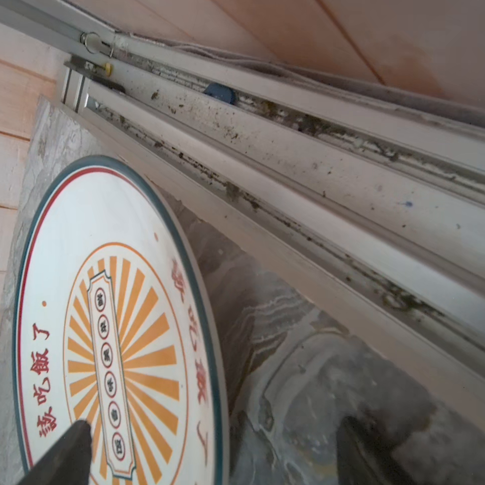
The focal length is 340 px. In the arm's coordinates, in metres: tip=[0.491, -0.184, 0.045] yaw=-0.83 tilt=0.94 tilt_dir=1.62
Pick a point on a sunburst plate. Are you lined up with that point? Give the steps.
Sunburst plate: pixel (119, 358)
Going straight down, the gripper lands at: (208, 438)
Gap right in the image ≈ -0.090 m
Gap up in the image ≈ 0.002 m
Image right, in the arm's axes = (cos(yaw), sin(yaw)) = (cos(-0.83), sin(-0.83)) = (0.675, -0.738)
Image up, in the arm's axes = (-sin(yaw), cos(yaw)) = (0.738, 0.675)
Move = gap right × image right + gap up × image up = -0.090 × (0.675, -0.738) + 0.002 × (0.738, 0.675) = (-0.059, 0.068) m
New position = tip + move = (0.491, -0.184) + (-0.059, 0.068) = (0.432, -0.116) m
Distance to move = √((-0.059)² + 0.068²) = 0.090 m
Lined up (within 0.02 m)? 0.090 ≥ 0.02, so no
